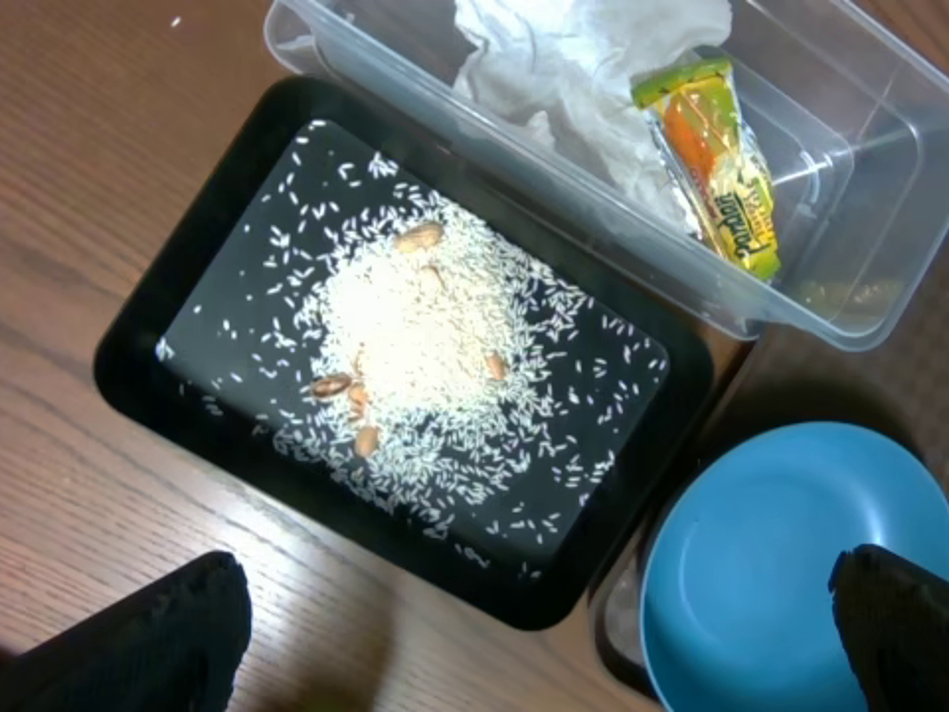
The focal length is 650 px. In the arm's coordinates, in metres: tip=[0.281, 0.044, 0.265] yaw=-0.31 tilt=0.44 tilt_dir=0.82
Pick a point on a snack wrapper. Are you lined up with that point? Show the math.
Snack wrapper: pixel (687, 99)
Going straight down, the gripper lands at: (437, 389)
Error right in the image ~ 0.124 m
Error up in the image ~ 0.153 m
Image right, in the arm's axes = (cos(yaw), sin(yaw)) = (cos(-0.31), sin(-0.31)) = (0.952, -0.305)
Image up, in the arm's axes = (-sin(yaw), cos(yaw)) = (0.305, 0.952)
Move = error right * image right + error up * image up = 0.124 * (0.952, -0.305) + 0.153 * (0.305, 0.952) = (0.165, 0.108) m
Target = tip + move = (0.281, 0.044) + (0.165, 0.108) = (0.446, 0.152) m
Distance to move = sqrt(0.165**2 + 0.108**2) = 0.197 m
Lined up (within 0.02 m)? 0.197 >= 0.02, so no
